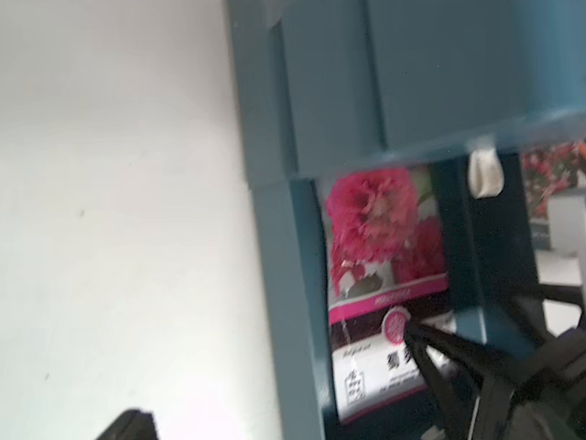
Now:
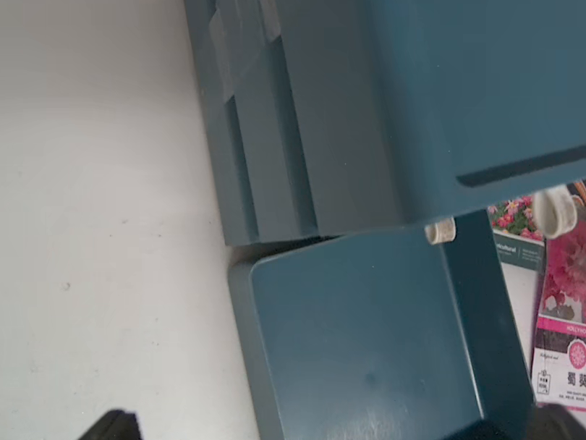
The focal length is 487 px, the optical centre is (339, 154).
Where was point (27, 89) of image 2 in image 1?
[50, 0]
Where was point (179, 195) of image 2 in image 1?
[203, 133]
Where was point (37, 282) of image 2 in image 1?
[49, 206]
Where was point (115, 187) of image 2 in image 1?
[137, 115]
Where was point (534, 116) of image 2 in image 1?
out of view
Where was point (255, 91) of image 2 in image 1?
[314, 8]
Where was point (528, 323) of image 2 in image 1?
hidden
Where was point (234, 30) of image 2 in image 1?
out of view
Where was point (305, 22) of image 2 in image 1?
out of view
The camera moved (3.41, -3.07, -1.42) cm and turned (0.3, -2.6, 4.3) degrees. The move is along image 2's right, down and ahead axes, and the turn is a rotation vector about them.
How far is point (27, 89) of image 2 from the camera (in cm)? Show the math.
Match in image 1: (50, 0)
Lens distortion: small, but non-square pixels can throw off triangulation
Depth ≈ 29.6 cm
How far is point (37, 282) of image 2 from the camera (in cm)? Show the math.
Match in image 1: (49, 206)
Lens distortion: small, but non-square pixels can throw off triangulation
Depth ≈ 28.1 cm
